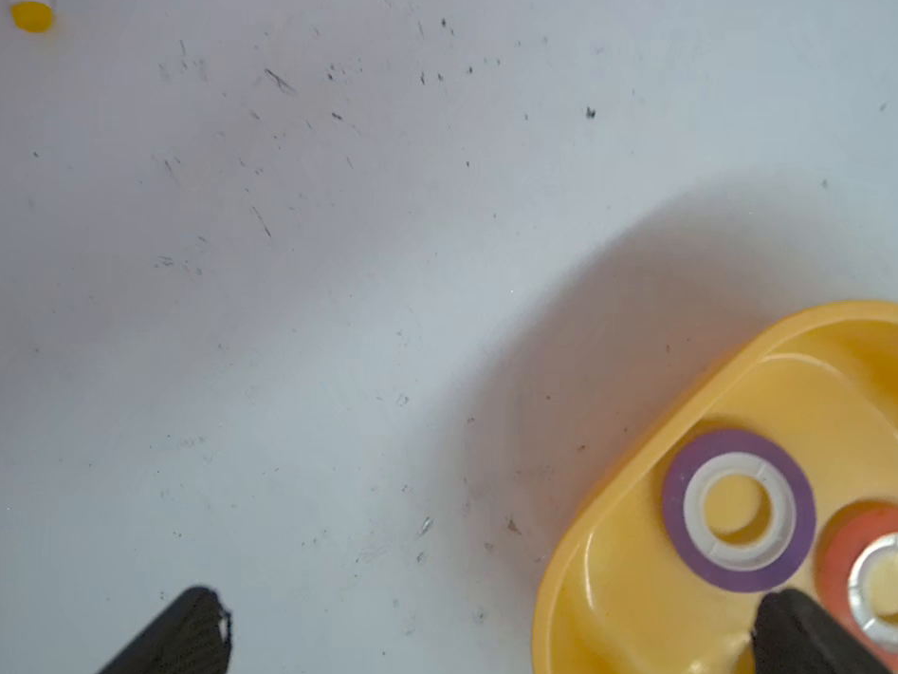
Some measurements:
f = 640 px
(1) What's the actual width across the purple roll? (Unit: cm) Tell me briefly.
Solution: To grasp the purple roll, the gripper must open about 5.4 cm.
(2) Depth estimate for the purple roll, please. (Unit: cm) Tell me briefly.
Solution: Measured from the camera, the purple roll is 23.5 cm away.
